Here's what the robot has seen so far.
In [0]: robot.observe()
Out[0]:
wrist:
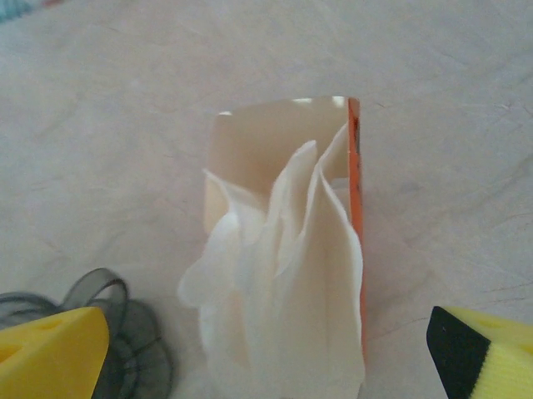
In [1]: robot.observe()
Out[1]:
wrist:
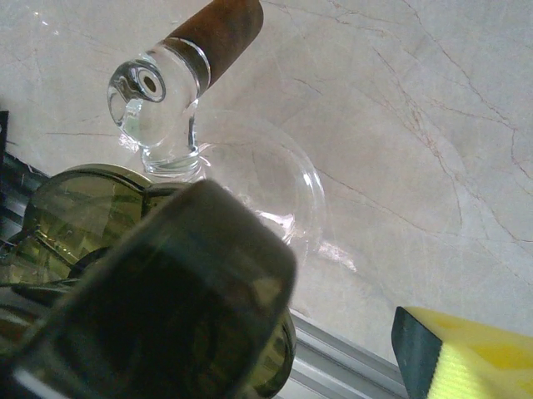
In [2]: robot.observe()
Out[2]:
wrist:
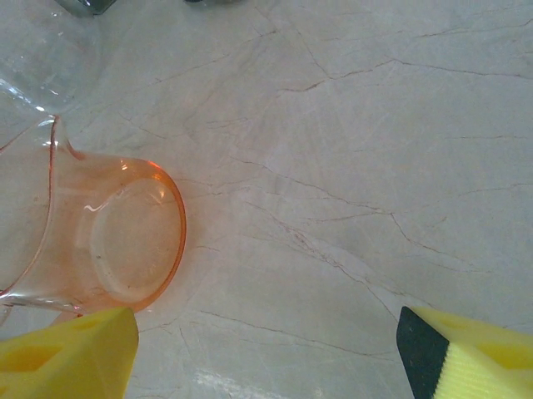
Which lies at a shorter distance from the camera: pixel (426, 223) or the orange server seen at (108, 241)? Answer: pixel (426, 223)
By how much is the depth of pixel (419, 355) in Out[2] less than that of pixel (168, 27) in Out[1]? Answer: 0.102 meters
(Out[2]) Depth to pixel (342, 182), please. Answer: roughly 0.177 meters
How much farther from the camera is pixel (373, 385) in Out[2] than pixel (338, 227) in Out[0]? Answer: 0.043 meters
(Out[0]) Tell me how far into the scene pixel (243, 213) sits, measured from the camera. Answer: roughly 0.112 meters
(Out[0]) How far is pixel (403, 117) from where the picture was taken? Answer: roughly 0.216 meters
